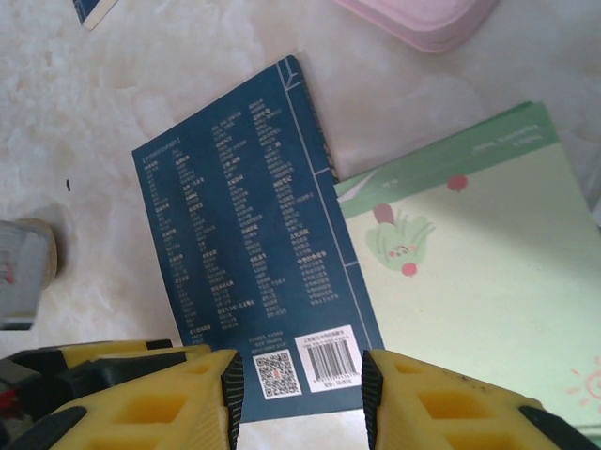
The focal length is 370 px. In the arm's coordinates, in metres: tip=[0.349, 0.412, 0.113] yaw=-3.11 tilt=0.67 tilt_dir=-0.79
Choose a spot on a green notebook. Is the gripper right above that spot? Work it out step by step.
Green notebook: pixel (470, 263)
Spot straight below the gripper: (394, 307)
Error right in the image ≈ 0.033 m
Error up in the image ≈ 0.020 m
Image right, in the arm's axes = (cos(yaw), sin(yaw)) = (cos(-3.11), sin(-3.11)) = (-1.000, -0.032)
Image up, in the arm's axes = (-sin(yaw), cos(yaw)) = (0.032, -1.000)
Move = error right × image right + error up × image up = 0.033 × (-1.000, -0.032) + 0.020 × (0.032, -1.000) = (-0.032, -0.021) m
Target = tip + move = (0.349, 0.412) + (-0.032, -0.021) = (0.317, 0.391) m
Length of the move = √((-0.032)² + (-0.021)²) = 0.038 m
Lined up (within 0.02 m)? 0.038 ≥ 0.02, so no
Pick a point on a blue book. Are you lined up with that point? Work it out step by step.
Blue book: pixel (249, 254)
Spot straight below the gripper: (394, 307)
Error right in the image ≈ -0.082 m
Error up in the image ≈ 0.024 m
Image right, in the arm's axes = (cos(yaw), sin(yaw)) = (cos(-3.11), sin(-3.11)) = (-1.000, -0.032)
Image up, in the arm's axes = (-sin(yaw), cos(yaw)) = (0.032, -1.000)
Move = error right × image right + error up × image up = -0.082 × (-1.000, -0.032) + 0.024 × (0.032, -1.000) = (0.083, -0.021) m
Target = tip + move = (0.349, 0.412) + (0.083, -0.021) = (0.432, 0.391) m
Length of the move = √(0.083² + (-0.021)²) = 0.086 m
Lined up (within 0.02 m)? 0.086 ≥ 0.02, so no
